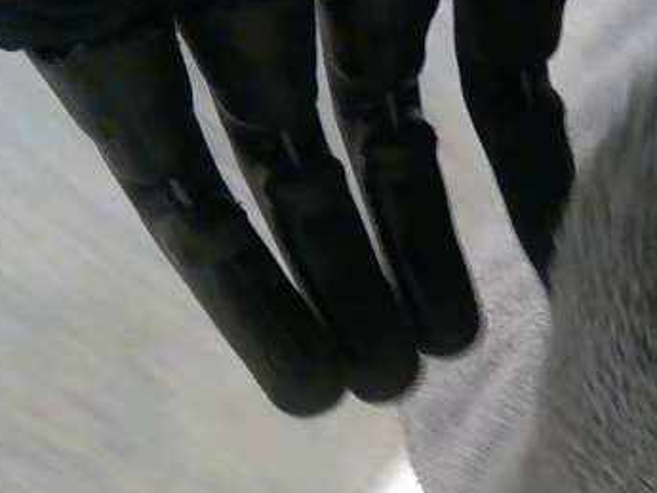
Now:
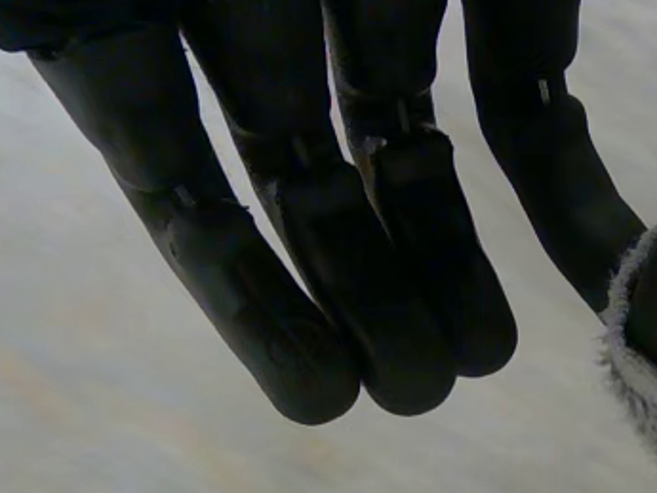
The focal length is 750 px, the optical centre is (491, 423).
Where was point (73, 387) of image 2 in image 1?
out of view
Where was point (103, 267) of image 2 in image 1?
out of view
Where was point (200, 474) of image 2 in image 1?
out of view
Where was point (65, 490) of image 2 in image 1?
out of view
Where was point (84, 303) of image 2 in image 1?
out of view
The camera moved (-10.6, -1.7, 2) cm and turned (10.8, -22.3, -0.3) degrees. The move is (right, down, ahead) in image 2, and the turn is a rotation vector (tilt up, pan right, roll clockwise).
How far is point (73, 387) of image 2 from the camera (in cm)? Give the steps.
In image 1: out of view, so can't triangulate
Depth ≈ 49.1 cm
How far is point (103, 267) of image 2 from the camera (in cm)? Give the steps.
In image 1: out of view, so can't triangulate
Depth ≈ 49.9 cm
